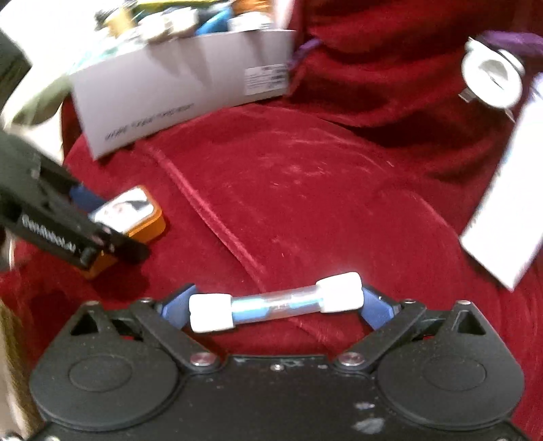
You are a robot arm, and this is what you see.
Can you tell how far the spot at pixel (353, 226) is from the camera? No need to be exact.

about 18 cm

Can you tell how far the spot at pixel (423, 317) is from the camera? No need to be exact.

about 8 cm

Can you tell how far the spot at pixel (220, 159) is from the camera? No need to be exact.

about 24 cm

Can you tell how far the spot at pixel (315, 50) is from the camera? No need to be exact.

about 26 cm

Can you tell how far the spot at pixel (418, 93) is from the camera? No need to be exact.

about 19 cm

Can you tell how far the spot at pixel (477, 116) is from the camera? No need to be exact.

about 15 cm

